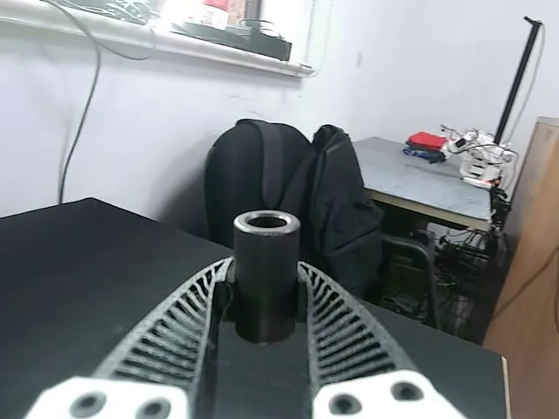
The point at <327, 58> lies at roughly 1311 mm from the camera.
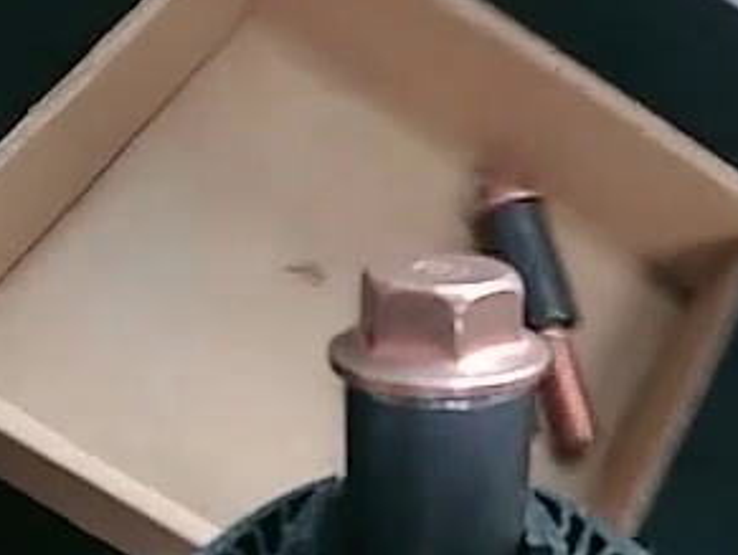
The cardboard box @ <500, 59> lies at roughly 318 mm from the camera.
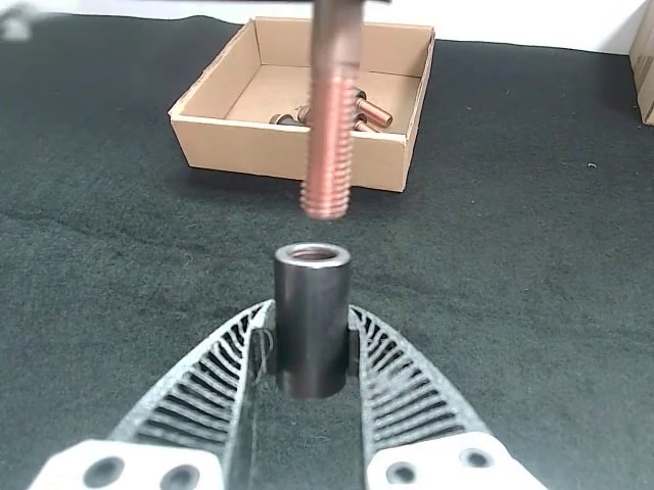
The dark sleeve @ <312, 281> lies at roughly 112 mm from the camera.
